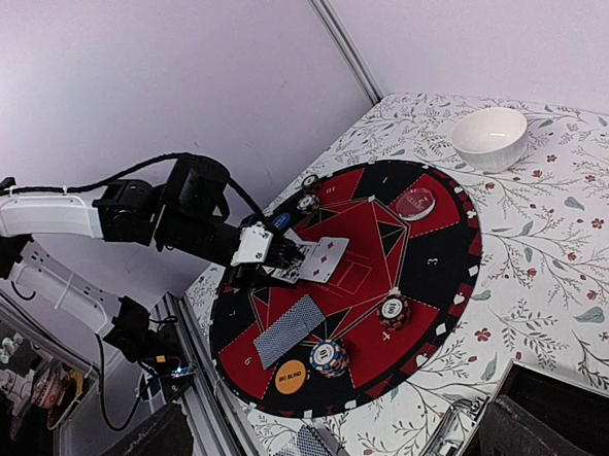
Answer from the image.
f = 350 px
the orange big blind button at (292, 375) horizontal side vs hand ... Left
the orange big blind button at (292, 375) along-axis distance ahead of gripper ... 26.0cm
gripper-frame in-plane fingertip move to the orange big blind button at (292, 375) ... Left: 5.1cm; down: 25.1cm
